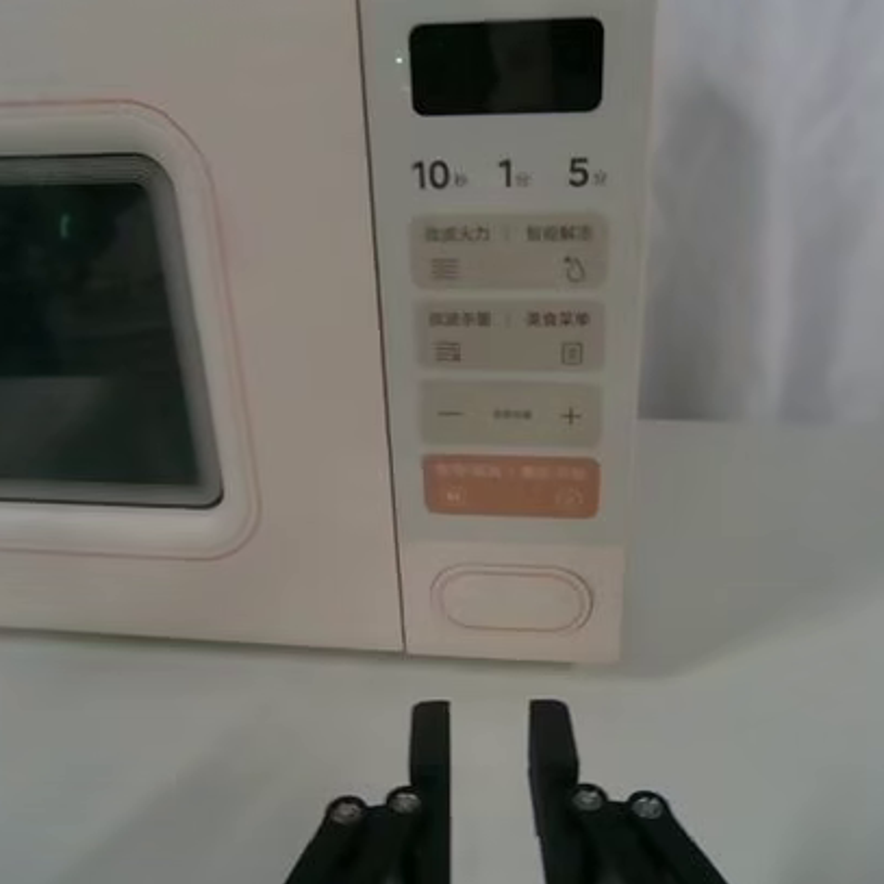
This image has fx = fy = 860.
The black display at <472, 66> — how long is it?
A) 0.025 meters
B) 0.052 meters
B
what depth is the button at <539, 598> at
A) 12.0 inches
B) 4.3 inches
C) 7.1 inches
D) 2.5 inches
A
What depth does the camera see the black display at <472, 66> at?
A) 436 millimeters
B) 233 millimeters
B
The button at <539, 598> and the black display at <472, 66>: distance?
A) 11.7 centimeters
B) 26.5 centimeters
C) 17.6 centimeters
C
